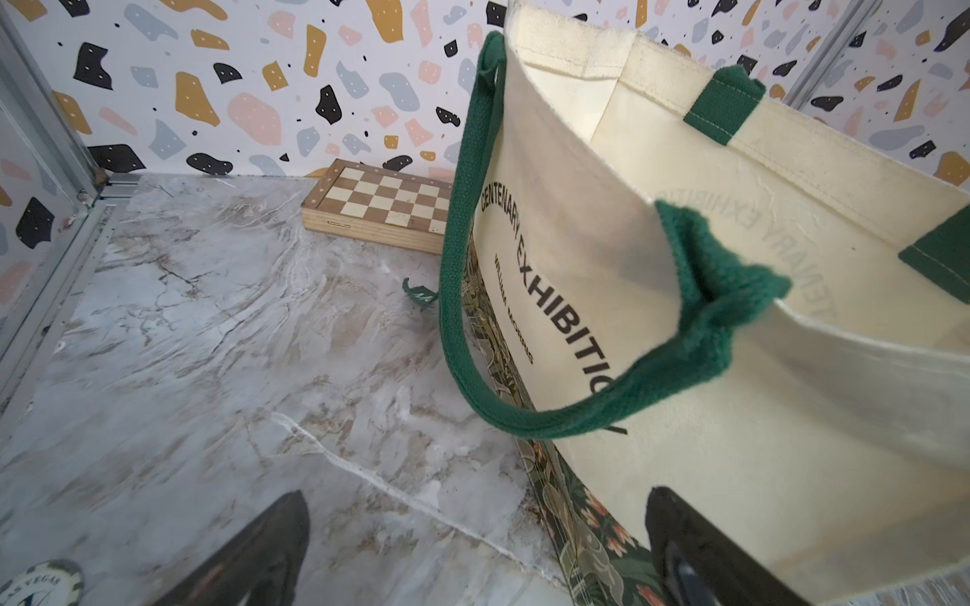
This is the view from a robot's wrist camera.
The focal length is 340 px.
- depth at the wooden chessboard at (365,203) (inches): 16.1
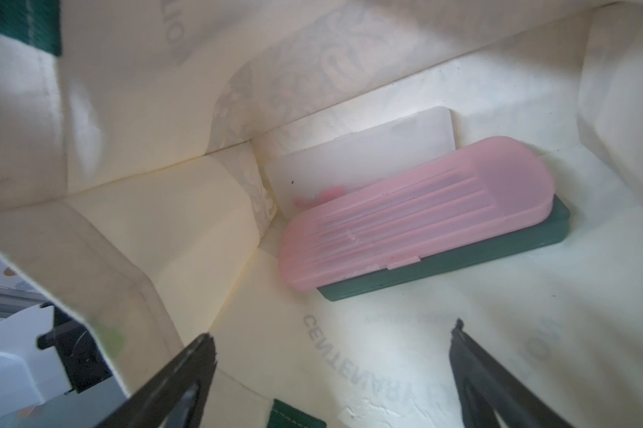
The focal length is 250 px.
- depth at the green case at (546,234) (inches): 7.0
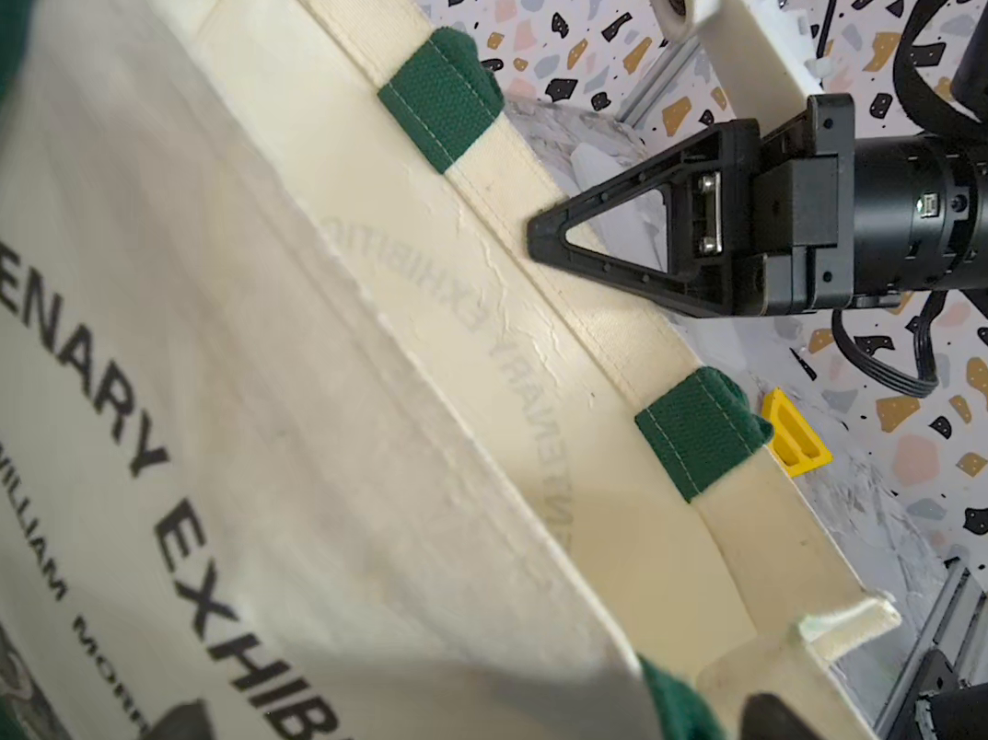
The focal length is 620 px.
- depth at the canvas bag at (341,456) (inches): 3.7
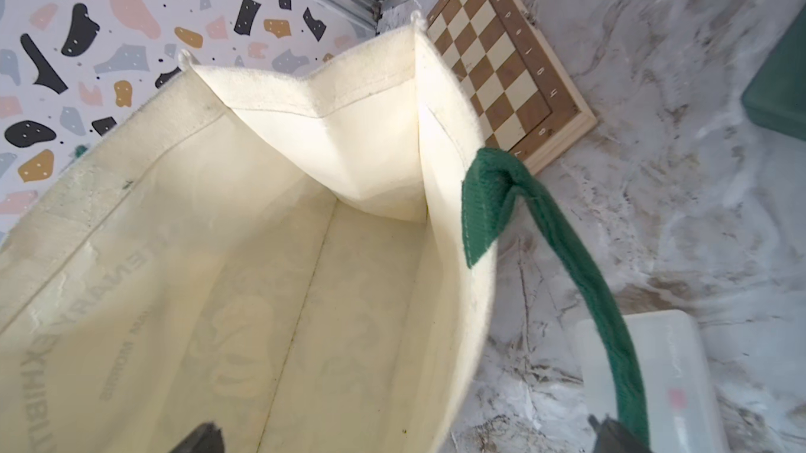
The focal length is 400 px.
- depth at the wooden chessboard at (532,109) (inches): 12.9
